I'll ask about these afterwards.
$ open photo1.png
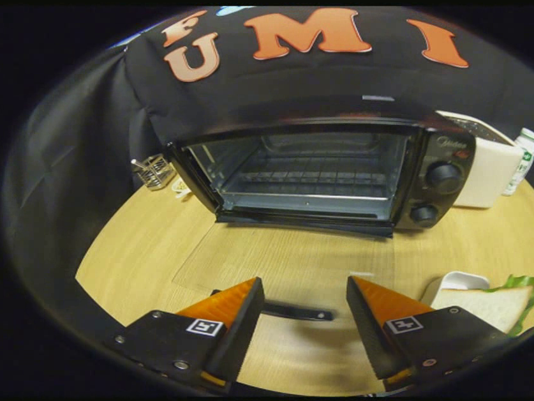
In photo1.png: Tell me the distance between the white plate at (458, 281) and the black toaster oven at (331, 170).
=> about 30.9cm
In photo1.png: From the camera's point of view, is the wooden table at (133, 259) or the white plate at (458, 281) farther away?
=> the wooden table
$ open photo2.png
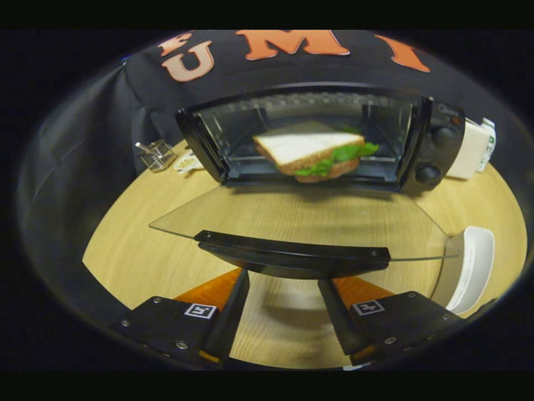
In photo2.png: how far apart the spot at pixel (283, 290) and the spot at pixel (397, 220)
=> about 19.6cm
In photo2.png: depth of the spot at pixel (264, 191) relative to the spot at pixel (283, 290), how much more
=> about 12.3cm
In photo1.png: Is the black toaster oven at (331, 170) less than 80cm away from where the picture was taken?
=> yes
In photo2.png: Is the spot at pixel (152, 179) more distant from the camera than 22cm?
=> yes
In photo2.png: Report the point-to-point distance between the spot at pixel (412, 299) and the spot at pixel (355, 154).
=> about 17.2cm
